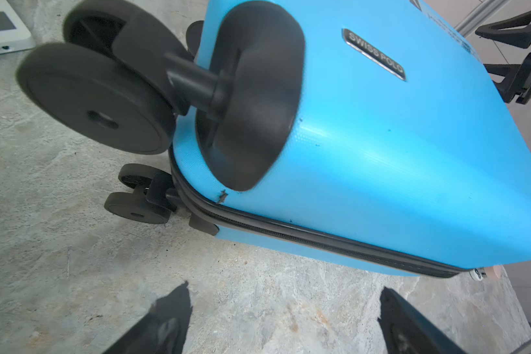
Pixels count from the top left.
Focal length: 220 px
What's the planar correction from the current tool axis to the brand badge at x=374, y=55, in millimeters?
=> 63 millimeters right, then 87 millimeters up
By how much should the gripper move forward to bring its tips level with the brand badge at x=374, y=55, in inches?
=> Approx. 4.1 inches
